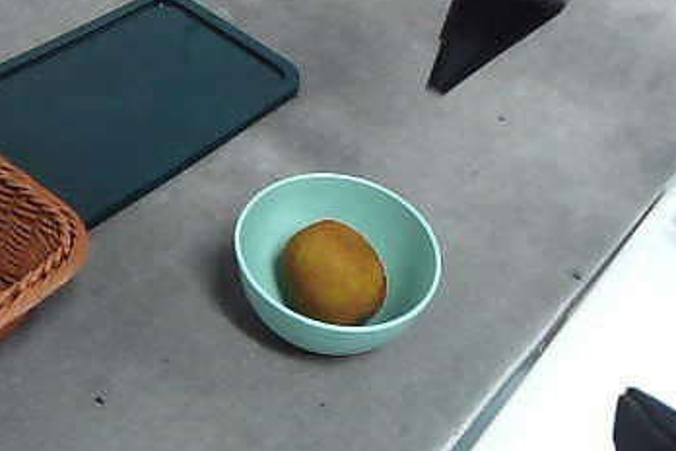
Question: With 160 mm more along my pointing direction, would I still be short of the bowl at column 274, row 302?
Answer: Yes

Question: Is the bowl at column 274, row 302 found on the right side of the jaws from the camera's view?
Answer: No

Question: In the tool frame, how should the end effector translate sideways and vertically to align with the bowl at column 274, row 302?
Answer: Left: 11 mm; down: 148 mm

